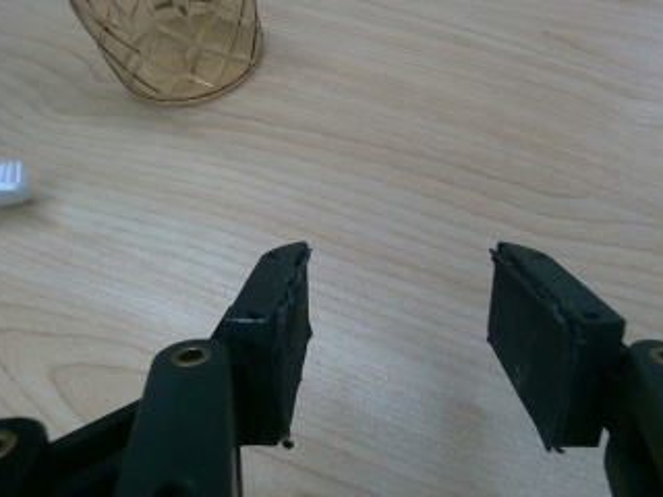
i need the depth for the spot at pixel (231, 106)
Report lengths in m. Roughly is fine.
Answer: 0.20 m.
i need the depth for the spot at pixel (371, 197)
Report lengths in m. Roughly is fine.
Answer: 0.17 m.
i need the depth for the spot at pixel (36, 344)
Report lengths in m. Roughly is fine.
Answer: 0.15 m.
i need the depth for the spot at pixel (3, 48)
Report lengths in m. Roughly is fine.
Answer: 0.24 m.
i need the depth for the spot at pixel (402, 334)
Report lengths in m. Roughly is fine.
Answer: 0.14 m.
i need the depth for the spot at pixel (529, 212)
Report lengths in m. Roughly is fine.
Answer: 0.16 m.
